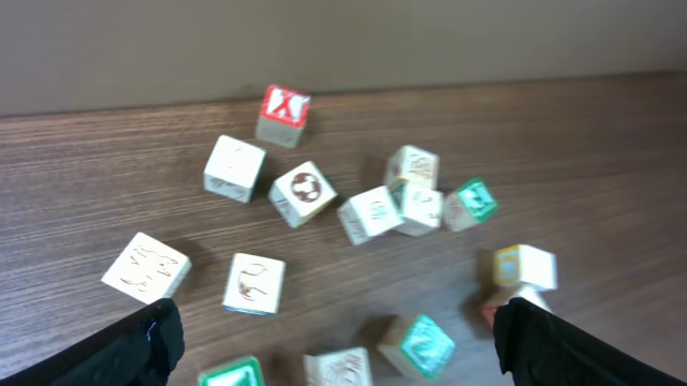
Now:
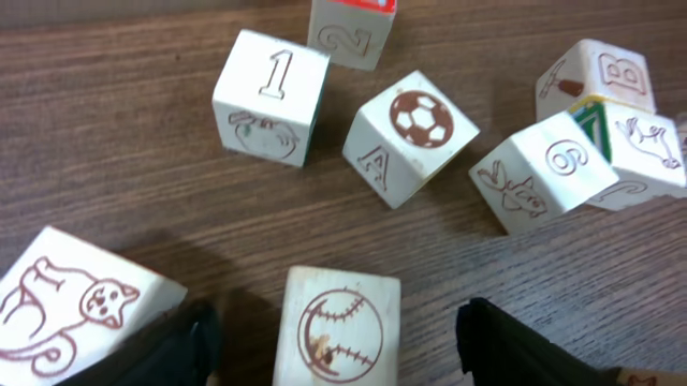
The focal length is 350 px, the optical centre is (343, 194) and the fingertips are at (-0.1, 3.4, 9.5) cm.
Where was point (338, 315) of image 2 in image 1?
[254, 274]
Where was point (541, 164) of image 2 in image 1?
[363, 213]
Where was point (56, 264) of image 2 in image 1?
[144, 248]
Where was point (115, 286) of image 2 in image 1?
[168, 259]
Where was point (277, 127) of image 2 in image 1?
[235, 186]
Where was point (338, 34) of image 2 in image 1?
[273, 131]
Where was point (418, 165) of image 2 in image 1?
[300, 210]
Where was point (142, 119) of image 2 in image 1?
[161, 170]
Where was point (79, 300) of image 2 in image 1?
[154, 264]
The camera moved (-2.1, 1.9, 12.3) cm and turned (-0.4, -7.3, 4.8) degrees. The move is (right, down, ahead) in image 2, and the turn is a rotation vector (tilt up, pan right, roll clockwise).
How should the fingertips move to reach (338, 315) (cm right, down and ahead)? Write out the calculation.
Same point in image 1: (254, 274)
Lens distortion: small
Without the rotation = (254, 274) rotated by (0.4, 7.3, -4.8) degrees = (307, 275)
Parallax in y = 275 - 315 = -40 px
Pixels from centre = 275 - 194 = 81 px
Depth = (focal length * move down - pixels from centre * move ahead) / parallax = (350 * 1.9 - 81 * 12.3) / (-40) = (665 - 996.3) / (-40) = -331.3 / (-40) = 8.3 cm
Right of the camera = (x - centre x) * depth / focal length = (338 - 343) * 8.3 / 350 = -0.1 cm
Down from the camera = (y - centre y) * depth / focal length = (315 - 194) * 8.3 / 350 = 2.9 cm
Offset = (right, down, depth) - fingertips = (-0.1, 2.9, 8.3) - (-0.1, 3.4, 9.5) = (0.0, -0.5, -1.2) cm
Between the fingers? yes
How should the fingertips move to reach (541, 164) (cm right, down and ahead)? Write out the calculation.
Same point in image 1: (363, 213)
Lens distortion: small
Without the rotation = (363, 213) rotated by (0.4, 7.3, -4.8) degrees = (410, 207)
Parallax in x = 410 - 541 = -131 px
Pixels from centre = 410 - 343 = 67 px
Depth = (focal length * move right - pixels from centre * move ahead) / parallax = (350 * (-2.1) - 67 * 12.3) / (-131) = (-735 - 824.1) / (-131) = -1559.1 / (-131) = 11.9 cm
Right of the camera = (x - centre x) * depth / focal length = (541 - 343) * 11.9 / 350 = 6.7 cm
Down from the camera = (y - centre y) * depth / focal length = (164 - 194) * 11.9 / 350 = -1.0 cm
Offset = (right, down, depth) - fingertips = (6.7, -1.0, 11.9) - (-0.1, 3.4, 9.5) = (6.8, -4.4, 2.4) cm
Between the fingers? no
